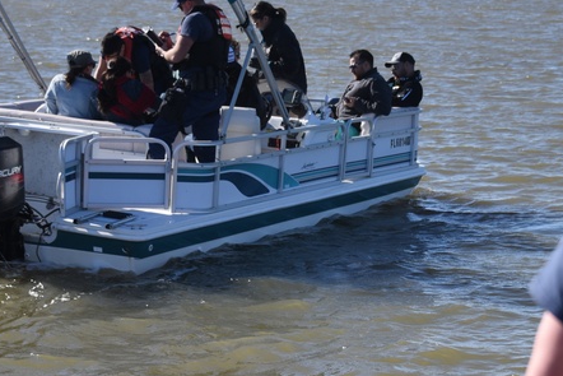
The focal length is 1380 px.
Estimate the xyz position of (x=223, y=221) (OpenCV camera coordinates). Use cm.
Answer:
(-44, 26, 1066)

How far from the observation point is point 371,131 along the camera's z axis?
1267cm

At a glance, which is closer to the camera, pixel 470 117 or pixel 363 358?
pixel 363 358

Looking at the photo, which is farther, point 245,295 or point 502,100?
point 502,100

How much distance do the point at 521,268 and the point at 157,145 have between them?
9.86ft

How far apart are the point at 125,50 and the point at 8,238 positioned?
1.84 meters

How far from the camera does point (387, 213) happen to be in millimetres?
12875

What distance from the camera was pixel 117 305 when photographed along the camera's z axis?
9443 millimetres

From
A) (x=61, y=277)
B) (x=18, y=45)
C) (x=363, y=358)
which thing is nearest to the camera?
(x=363, y=358)

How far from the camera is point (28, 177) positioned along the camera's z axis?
1028cm

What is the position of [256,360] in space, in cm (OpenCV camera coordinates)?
(-15, 105, 840)

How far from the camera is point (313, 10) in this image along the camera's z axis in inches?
1574

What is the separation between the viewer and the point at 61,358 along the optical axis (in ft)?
27.3

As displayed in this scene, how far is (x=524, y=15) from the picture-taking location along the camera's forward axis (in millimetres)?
39243

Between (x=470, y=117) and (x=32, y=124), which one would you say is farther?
(x=470, y=117)

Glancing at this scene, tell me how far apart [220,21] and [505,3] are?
36163mm

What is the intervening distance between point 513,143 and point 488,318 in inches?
308

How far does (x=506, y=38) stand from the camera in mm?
31341

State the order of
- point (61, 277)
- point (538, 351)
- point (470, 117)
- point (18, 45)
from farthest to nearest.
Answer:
point (470, 117) > point (18, 45) > point (61, 277) > point (538, 351)

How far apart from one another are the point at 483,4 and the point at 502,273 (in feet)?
115

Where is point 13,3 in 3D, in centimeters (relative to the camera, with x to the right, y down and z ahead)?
(-790, -544, 4155)

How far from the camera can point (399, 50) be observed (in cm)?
2840

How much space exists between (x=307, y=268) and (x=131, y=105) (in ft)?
6.10
